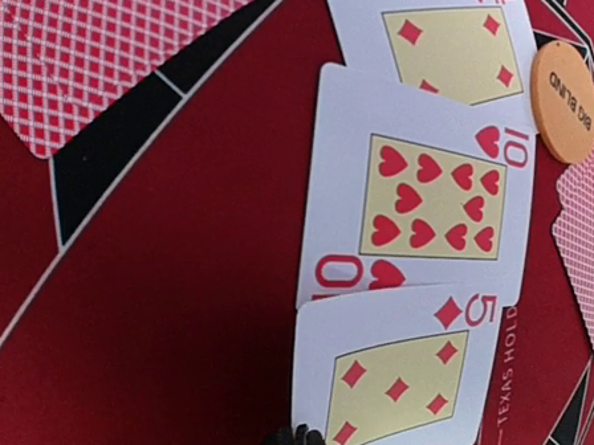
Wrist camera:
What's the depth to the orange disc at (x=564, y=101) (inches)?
Roughly 5.8 in from the viewpoint.
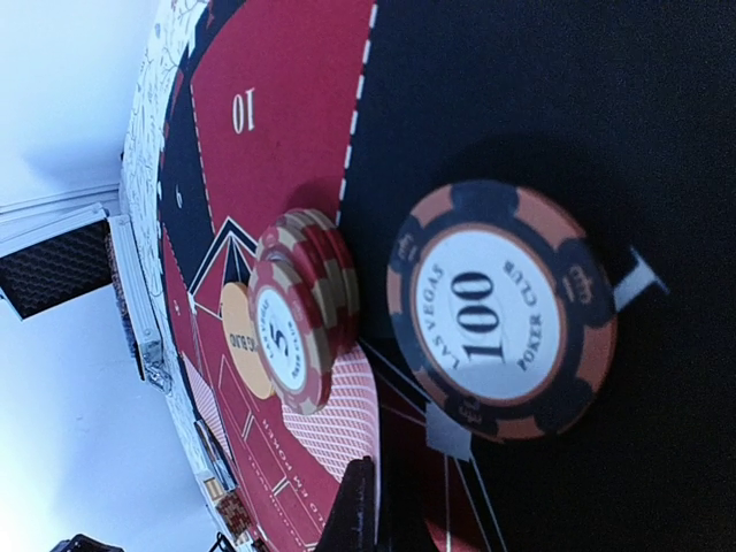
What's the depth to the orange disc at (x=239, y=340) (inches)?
Roughly 6.0 in from the viewpoint.
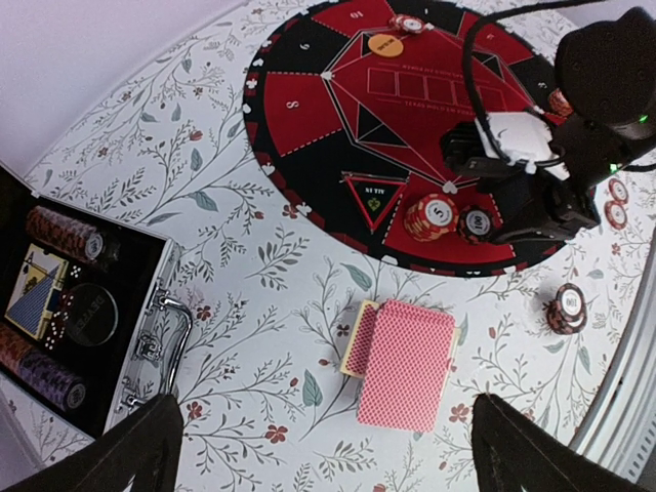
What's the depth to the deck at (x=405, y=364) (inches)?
Roughly 10.1 in from the viewpoint.
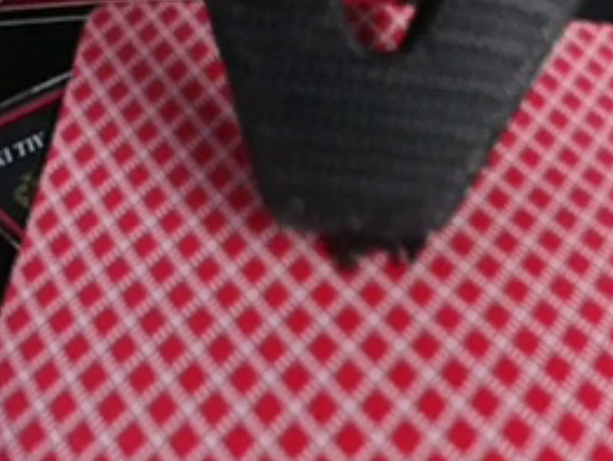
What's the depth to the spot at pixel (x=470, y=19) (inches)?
Roughly 2.4 in from the viewpoint.
